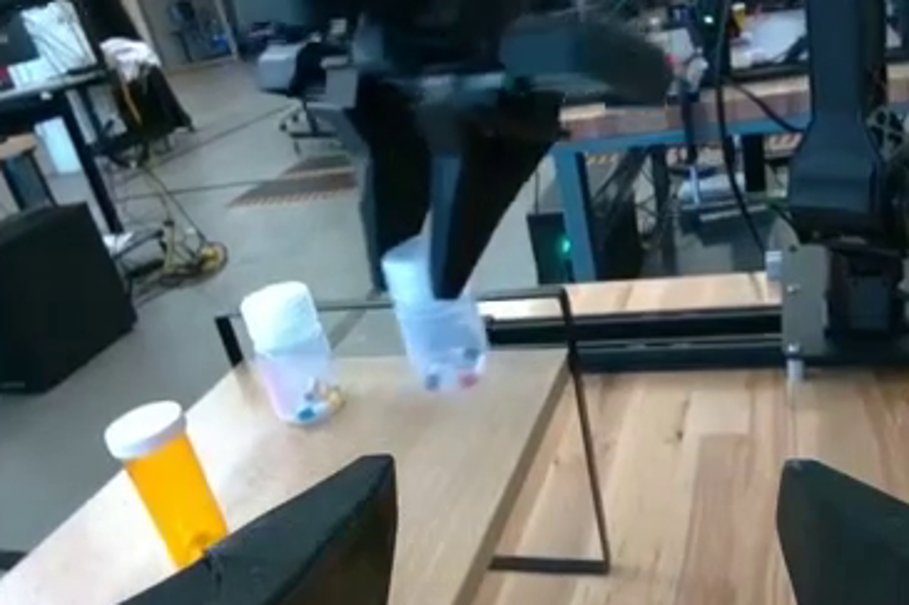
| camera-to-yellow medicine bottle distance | 0.275 m |
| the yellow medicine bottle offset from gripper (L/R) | left: 0.142 m |
